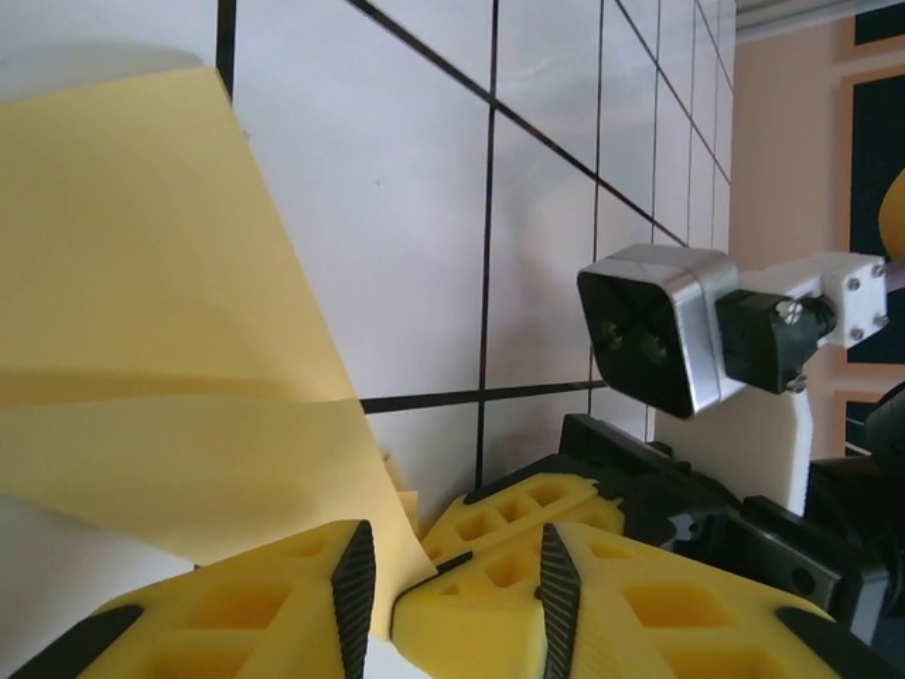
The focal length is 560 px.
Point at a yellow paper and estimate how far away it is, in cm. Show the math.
Pixel: (208, 477)
Edge pixels: (191, 557), (251, 399)
Apparent size = √((251 - 191)² + (557 - 399)²) = 169 px
True size ≈ 3.1 cm
Distance from the camera = focal length · true size / apparent size = 560 · 3.1 / 169 = 10.3 cm
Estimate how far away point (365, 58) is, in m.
0.139
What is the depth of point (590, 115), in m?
0.263
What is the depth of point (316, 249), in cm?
12.8
